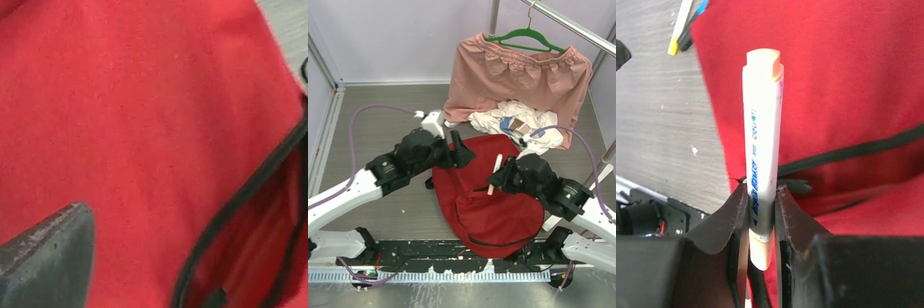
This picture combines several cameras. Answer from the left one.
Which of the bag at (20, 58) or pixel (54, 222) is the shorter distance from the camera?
pixel (54, 222)
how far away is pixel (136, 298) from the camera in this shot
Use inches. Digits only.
10.0
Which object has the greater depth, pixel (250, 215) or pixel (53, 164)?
pixel (250, 215)
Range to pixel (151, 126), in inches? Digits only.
11.2
